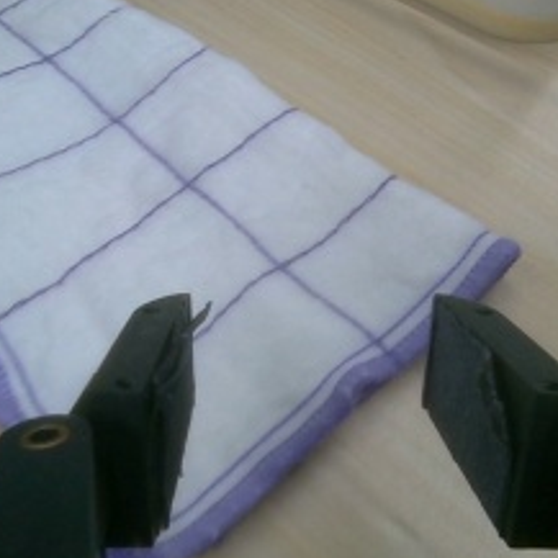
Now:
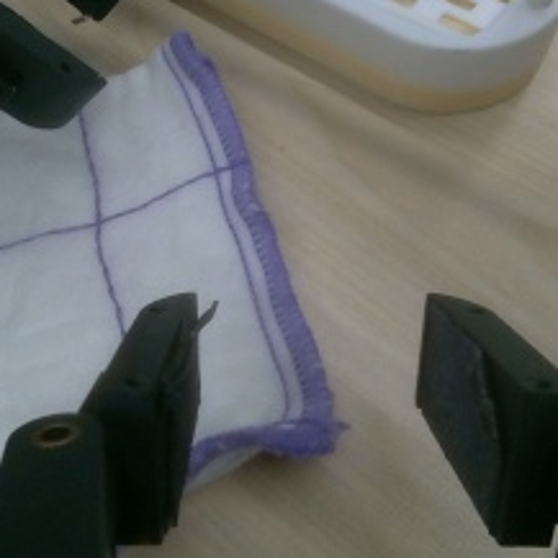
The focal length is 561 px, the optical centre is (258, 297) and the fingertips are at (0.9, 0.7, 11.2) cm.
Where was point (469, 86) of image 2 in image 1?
[551, 15]
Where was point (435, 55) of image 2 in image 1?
out of view
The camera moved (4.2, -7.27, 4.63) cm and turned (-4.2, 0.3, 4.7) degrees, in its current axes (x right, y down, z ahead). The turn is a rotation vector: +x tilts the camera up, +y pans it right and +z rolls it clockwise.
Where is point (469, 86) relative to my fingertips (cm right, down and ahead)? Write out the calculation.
Match in image 1: (551, 15)
Lens distortion: small
With the camera's turn undone = (551, 15) rotated by (4.2, -0.3, -4.7) degrees = (533, -62)
Parallax in y = -62 − 86 = -148 px
Pixels from centre = -62 − 297 = -359 px
Depth = (focal length × move down − pixels from centre × move ahead) ÷ parallax = (561 × (-7.27) − (-359) × 4.63) ÷ (-148) = (-4078.47 − (-1662.17)) ÷ (-148) = -2416.3 ÷ (-148) = 16.3 cm
Right of the camera = (x − centre x) × depth ÷ focal length = (469 − 258) × 16.3 ÷ 561 = 6.1 cm
Down from the camera = (y − centre y) × depth ÷ focal length = (86 − 297) × 16.3 ÷ 561 = -6.1 cm
Offset = (right, down, depth) − fingertips = (6.1, -6.1, 16.3) − (0.9, 0.7, 11.2) = (5.2, -6.8, 5.1) cm
Would closing now pinch that exact spot? no
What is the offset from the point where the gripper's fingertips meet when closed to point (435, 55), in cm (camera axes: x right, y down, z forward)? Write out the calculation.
Match in image 1: out of view, so can't triangulate
Depth ≈ 15.4 cm
Right of the camera = (x − centre x) × depth ÷ focal length = (435 − 258) × 15.4 ÷ 561 = 4.9 cm
Down from the camera = (y − centre y) × depth ÷ focal length = (55 − 297) × 15.4 ÷ 561 = -6.6 cm
Offset = (right, down, depth) − fingertips = (4.9, -6.6, 15.4) − (0.9, 0.7, 11.2) = (4.0, -7.3, 4.2) cm
Would closing now pinch that exact spot? no
